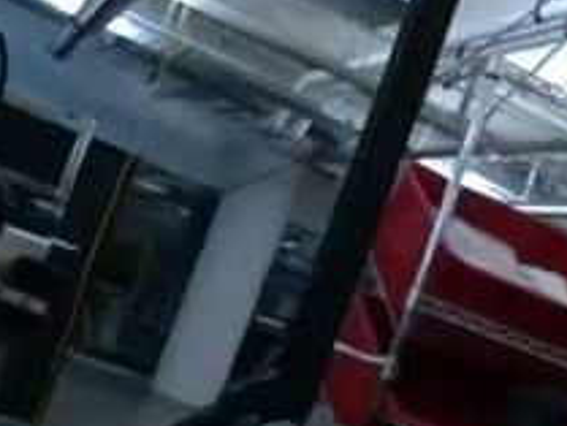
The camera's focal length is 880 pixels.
Say the depth of pixel (134, 400). [m] Just the number. 4.59
Please compare pixel (150, 326) and pixel (476, 248) and say which is nearer to the camera. pixel (476, 248)
If I drew a straight line from pixel (275, 259) to pixel (476, 248), how long would it be (m)? Just the number. 3.14
For the log: distance between pixel (256, 269) and pixel (150, 326) (m)? Just the number. 0.66
Is the camera closer to pixel (275, 259) than to pixel (560, 256)? No
For this image, determine the depth of pixel (256, 269). [m] Just the number. 4.86
distance pixel (381, 326) and pixel (560, 256)
[m] Just the number. 0.50
